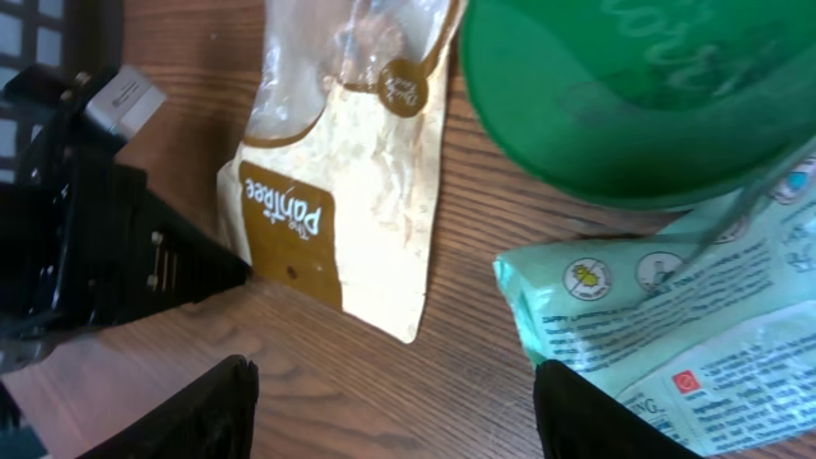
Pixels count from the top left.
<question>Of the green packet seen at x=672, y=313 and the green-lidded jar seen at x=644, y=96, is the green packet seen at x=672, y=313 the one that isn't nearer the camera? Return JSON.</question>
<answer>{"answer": "yes"}</answer>
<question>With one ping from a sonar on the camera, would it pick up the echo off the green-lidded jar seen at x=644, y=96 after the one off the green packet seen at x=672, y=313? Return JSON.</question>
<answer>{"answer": "no"}</answer>
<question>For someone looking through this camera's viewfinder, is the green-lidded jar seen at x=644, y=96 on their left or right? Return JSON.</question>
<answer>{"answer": "right"}</answer>
